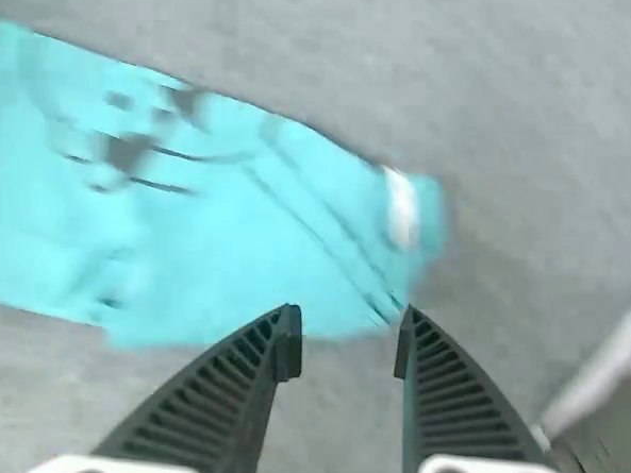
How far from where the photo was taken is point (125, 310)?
0.27 meters

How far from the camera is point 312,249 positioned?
292mm

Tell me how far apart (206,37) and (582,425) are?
330 mm

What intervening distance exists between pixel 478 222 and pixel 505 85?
0.10m

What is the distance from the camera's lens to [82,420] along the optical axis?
0.872 ft

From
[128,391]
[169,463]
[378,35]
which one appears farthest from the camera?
[378,35]

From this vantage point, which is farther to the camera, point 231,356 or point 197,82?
point 197,82

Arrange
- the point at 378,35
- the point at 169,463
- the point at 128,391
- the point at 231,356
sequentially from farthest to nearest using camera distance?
1. the point at 378,35
2. the point at 128,391
3. the point at 231,356
4. the point at 169,463

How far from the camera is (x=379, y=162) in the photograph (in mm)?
303

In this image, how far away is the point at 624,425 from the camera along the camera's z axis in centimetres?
29.2

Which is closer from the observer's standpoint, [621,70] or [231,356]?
[231,356]

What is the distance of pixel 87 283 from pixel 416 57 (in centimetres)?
24.3

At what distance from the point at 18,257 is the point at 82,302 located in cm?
4.1

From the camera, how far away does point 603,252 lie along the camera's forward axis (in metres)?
0.32

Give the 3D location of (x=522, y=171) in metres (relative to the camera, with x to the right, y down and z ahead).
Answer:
(0.139, -0.043, 0.317)

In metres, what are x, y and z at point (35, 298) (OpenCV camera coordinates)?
(-0.152, 0.034, 0.267)

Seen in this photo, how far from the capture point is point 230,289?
0.28m

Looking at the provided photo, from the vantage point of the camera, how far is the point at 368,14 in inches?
12.26

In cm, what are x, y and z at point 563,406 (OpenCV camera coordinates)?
(15.5, 10.6, 29.5)

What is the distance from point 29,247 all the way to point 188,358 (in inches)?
4.16

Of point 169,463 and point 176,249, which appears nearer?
point 169,463

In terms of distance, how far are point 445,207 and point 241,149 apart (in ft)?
0.44

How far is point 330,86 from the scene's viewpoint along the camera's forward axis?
0.30m
